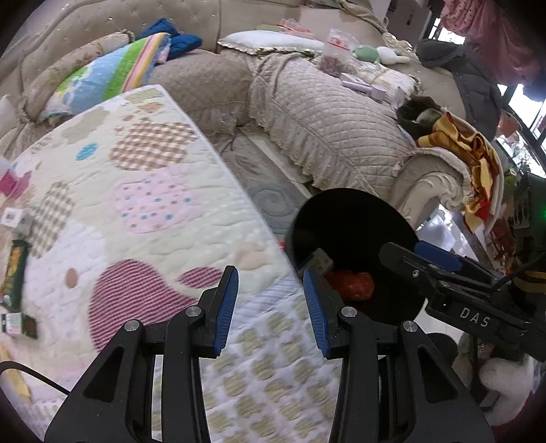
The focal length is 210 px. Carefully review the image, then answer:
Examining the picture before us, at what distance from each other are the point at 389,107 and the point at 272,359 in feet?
3.323

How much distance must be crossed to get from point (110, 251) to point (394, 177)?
2.270 ft

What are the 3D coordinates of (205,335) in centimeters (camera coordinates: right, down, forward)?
(-2.3, 4.1, 6.6)

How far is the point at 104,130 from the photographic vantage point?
24.6 cm

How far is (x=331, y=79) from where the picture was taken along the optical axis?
74.9 centimetres

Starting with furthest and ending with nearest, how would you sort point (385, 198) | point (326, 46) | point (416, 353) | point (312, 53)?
point (312, 53), point (326, 46), point (385, 198), point (416, 353)

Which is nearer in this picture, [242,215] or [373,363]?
[373,363]

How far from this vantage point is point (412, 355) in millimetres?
47

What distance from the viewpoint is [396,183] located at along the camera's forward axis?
571mm

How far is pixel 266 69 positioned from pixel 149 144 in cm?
92.5

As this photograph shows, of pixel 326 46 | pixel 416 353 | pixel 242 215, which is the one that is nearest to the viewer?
pixel 416 353

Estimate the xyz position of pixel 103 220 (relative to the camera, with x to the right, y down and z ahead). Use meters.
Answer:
(-0.173, -0.002, 0.169)

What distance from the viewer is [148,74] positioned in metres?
0.620

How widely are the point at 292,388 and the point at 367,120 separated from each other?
747 mm

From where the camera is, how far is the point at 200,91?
0.795 meters

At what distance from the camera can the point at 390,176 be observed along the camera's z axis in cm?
56.4

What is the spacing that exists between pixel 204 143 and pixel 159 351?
0.256 metres

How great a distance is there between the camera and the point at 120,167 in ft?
0.682

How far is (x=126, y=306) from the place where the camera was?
0.135 meters

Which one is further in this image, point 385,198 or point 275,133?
point 275,133

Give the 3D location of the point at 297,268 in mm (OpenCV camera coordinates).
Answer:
(26, 44, 196)

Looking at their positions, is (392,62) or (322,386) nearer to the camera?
(322,386)

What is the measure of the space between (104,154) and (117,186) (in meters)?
0.082
